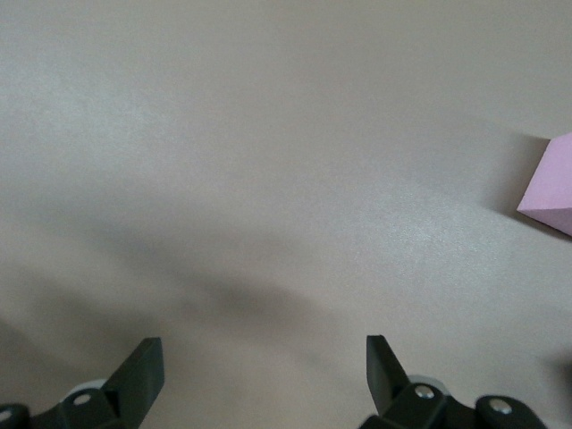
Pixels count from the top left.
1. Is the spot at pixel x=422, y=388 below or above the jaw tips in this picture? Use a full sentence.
In the picture, the spot at pixel x=422, y=388 is below the jaw tips.
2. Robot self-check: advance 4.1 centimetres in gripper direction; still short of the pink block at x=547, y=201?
yep
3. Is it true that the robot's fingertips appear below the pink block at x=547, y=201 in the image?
Yep.
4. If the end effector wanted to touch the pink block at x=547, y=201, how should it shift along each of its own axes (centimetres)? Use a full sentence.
In the end effector's own frame, reaching the pink block at x=547, y=201 takes a move of 19.0 centimetres right, 6.1 centimetres up and 7.8 centimetres forward.
